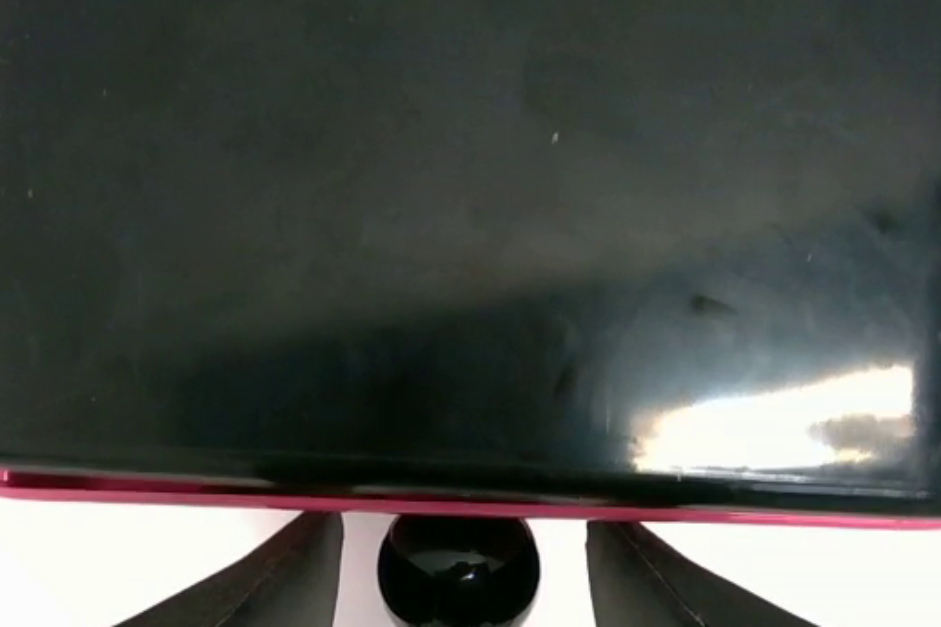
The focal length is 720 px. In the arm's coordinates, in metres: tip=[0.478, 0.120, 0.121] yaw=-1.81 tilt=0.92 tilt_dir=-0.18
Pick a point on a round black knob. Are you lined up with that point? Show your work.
Round black knob: at (458, 578)
Where the gripper would land if lowered straight down: (462, 519)
Offset right in the picture ≈ 0.001 m
Offset up in the picture ≈ -0.009 m
Picture right, in the arm's axes = (cos(yaw), sin(yaw)) = (cos(-1.81), sin(-1.81)) = (-0.237, -0.972)
Picture up, in the arm's axes = (-sin(yaw), cos(yaw)) = (0.972, -0.237)
Move = offset right × picture right + offset up × picture up = 0.001 × (-0.237, -0.972) + (-0.009) × (0.972, -0.237) = (-0.009, 0.001) m
Target = tip + move = (0.478, 0.120) + (-0.009, 0.001) = (0.469, 0.121) m
Distance to move = √((-0.009)² + 0.001²) = 0.009 m
Lined up (within 0.02 m)? 0.009 < 0.02, so yes
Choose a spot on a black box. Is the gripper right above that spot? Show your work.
Black box: at (464, 208)
Where the gripper would land if lowered straight down: (462, 519)
Offset right in the picture ≈ 0.004 m
Offset up in the picture ≈ 0.049 m
Picture right, in the arm's axes = (cos(yaw), sin(yaw)) = (cos(-1.81), sin(-1.81)) = (-0.237, -0.972)
Picture up, in the arm's axes = (-sin(yaw), cos(yaw)) = (0.972, -0.237)
Move = offset right × picture right + offset up × picture up = 0.004 × (-0.237, -0.972) + 0.049 × (0.972, -0.237) = (0.047, -0.016) m
Target = tip + move = (0.478, 0.120) + (0.047, -0.016) = (0.525, 0.104) m
Distance to move = √(0.047² + (-0.016)²) = 0.050 m
Lined up (within 0.02 m)? 0.050 ≥ 0.02, so no
